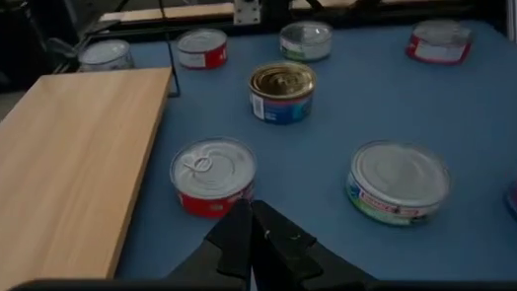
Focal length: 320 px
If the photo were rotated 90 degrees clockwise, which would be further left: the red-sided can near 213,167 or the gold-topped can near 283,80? the red-sided can
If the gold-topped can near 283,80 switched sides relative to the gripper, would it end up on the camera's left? yes
